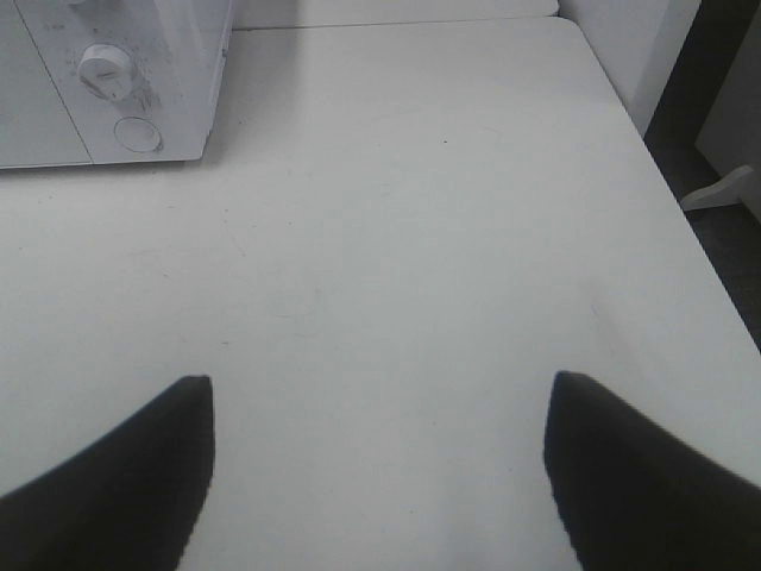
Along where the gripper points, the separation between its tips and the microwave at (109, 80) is 13.9 in.
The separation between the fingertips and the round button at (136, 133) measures 17.4 in.
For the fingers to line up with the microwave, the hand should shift 7.4 in left.
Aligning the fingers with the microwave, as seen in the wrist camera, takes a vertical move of 1.6 in up.
